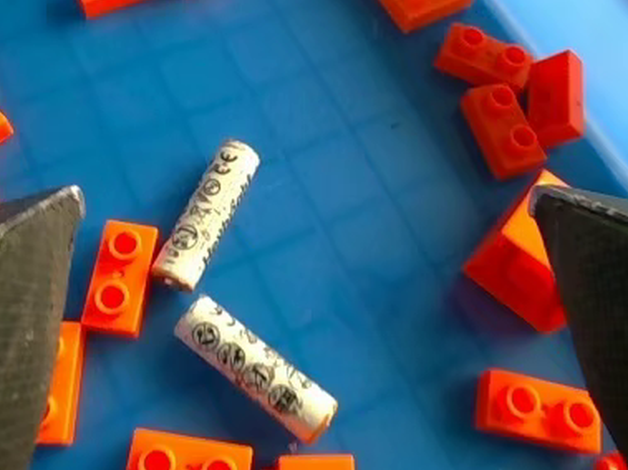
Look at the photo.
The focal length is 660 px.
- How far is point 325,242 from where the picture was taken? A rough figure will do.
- 208 millimeters
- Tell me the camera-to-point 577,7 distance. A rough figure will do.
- 218 millimeters
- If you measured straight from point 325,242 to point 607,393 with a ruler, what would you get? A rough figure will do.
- 127 millimeters
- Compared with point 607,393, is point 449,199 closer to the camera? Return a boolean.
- False
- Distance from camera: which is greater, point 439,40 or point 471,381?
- Point 439,40
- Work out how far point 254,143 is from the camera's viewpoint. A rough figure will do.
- 217 millimeters
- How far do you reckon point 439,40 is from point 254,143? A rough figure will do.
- 83 millimeters
